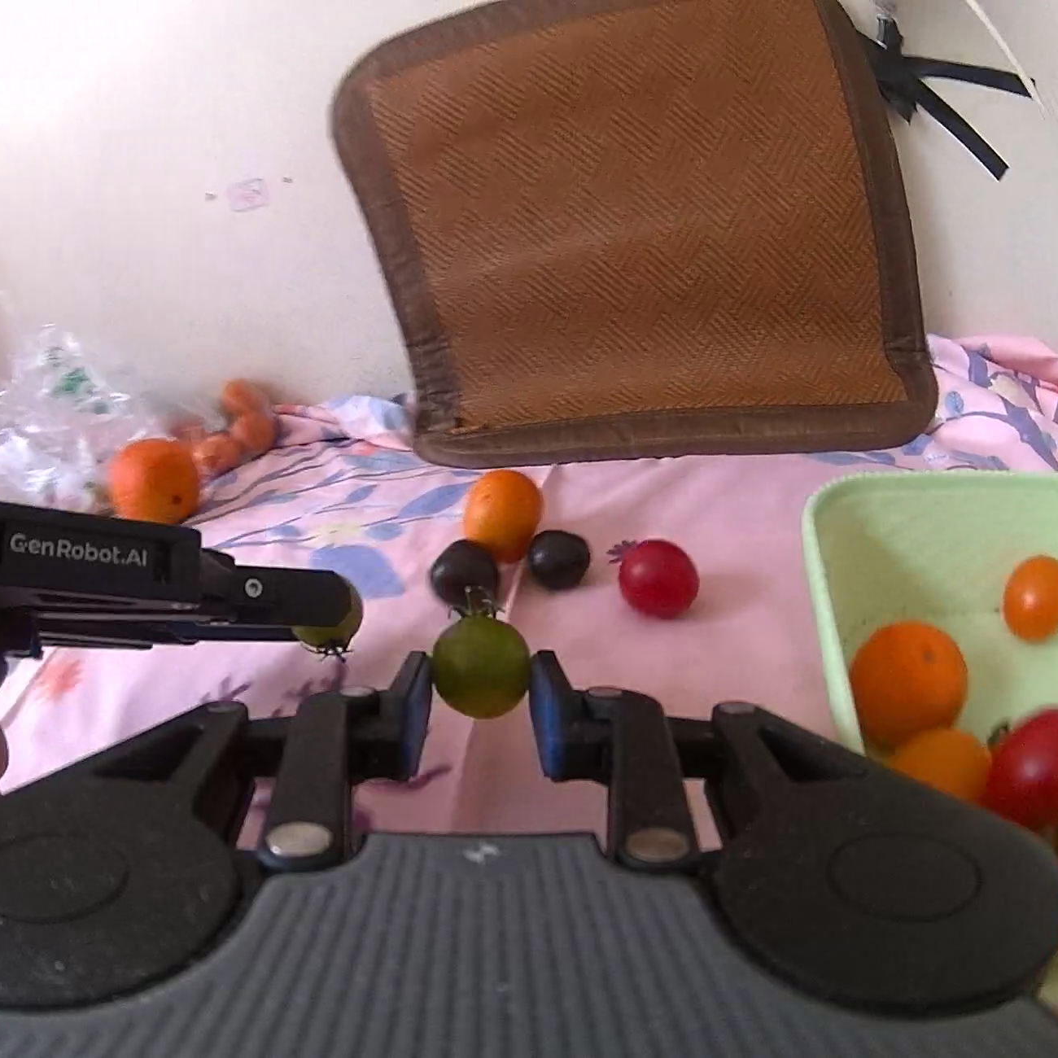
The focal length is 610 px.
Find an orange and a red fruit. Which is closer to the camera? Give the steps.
Orange: at (502, 509), depth: about 25.4 cm
Red fruit: at (656, 574), depth: about 21.2 cm
Compare the depths: 21.2 < 25.4
Closer: red fruit
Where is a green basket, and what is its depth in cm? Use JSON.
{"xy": [932, 548], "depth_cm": 17.0}
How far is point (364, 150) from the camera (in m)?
0.38
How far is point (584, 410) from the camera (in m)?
0.41
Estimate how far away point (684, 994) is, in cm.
3.6
